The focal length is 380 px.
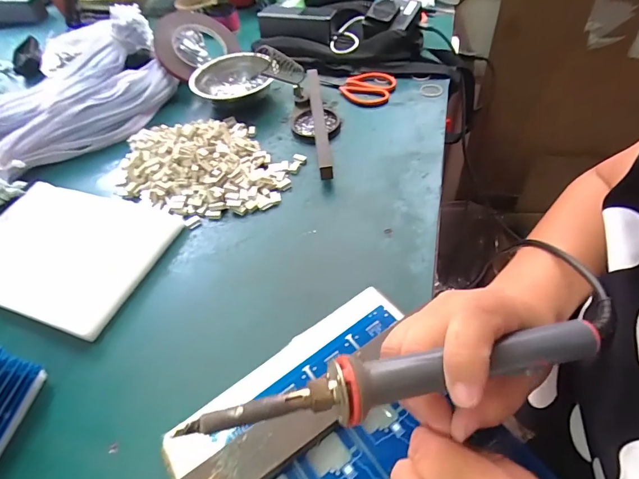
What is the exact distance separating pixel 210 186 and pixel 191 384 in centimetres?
21.9

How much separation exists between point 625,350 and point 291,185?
0.340m

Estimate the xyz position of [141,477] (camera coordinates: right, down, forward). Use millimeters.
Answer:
(-128, 171, 272)

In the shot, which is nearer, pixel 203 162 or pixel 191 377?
pixel 191 377

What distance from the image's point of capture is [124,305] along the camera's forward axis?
36.9 centimetres

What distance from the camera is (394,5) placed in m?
0.527

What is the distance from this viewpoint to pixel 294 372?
0.940 feet

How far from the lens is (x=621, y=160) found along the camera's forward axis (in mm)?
317

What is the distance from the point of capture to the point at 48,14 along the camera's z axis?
85.7 centimetres

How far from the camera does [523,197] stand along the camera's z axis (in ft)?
3.107

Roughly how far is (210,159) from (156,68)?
21.6 cm

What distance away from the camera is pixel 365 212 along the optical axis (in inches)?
16.07

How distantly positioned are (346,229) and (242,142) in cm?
18.4

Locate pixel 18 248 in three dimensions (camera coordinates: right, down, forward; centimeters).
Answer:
(-32.3, 1.0, 40.7)

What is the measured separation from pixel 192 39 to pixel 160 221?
1.132 feet

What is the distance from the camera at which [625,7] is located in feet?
1.984

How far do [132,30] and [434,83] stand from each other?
47.7cm

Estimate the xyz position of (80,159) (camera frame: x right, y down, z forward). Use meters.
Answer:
(-0.322, -0.108, 0.510)

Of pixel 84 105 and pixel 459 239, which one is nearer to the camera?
pixel 84 105

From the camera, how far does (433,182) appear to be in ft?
1.396

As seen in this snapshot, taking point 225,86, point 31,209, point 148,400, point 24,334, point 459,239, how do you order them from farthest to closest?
1. point 459,239
2. point 225,86
3. point 31,209
4. point 24,334
5. point 148,400

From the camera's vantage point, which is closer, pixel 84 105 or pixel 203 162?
pixel 203 162

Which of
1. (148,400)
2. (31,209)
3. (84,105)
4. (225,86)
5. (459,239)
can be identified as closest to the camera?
(148,400)
